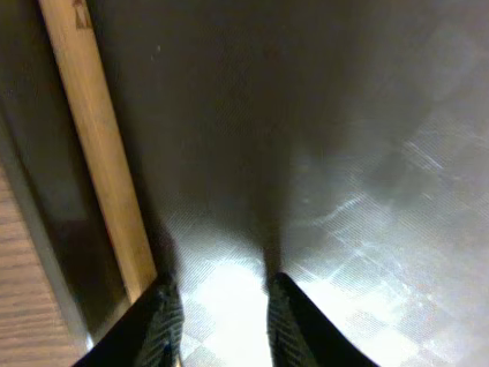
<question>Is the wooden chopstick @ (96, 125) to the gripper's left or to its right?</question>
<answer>Relative to my fingers, the wooden chopstick @ (96, 125) is on my left.</answer>
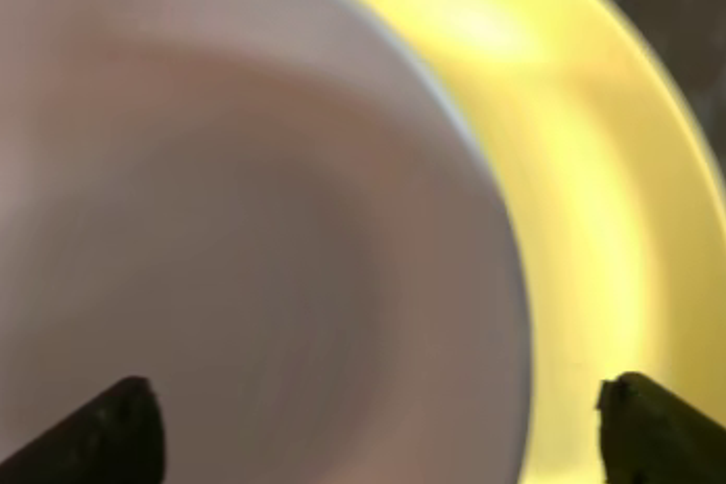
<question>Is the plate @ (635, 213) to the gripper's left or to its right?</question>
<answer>Relative to my fingers, the plate @ (635, 213) is on my right.</answer>
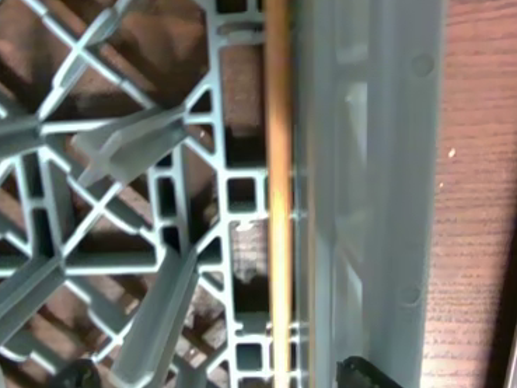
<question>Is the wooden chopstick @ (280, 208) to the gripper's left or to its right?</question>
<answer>Relative to my fingers, the wooden chopstick @ (280, 208) is on my right.</answer>
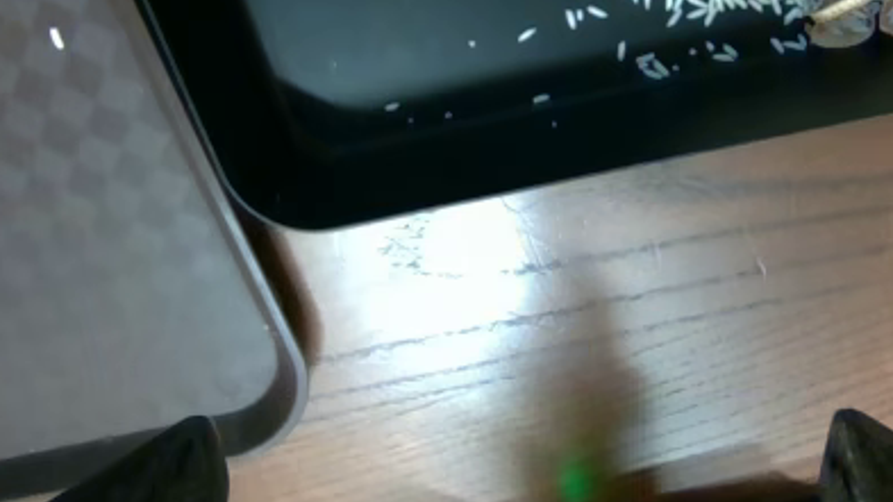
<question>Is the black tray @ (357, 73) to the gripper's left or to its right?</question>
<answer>Relative to my fingers, the black tray @ (357, 73) is on my left.</answer>
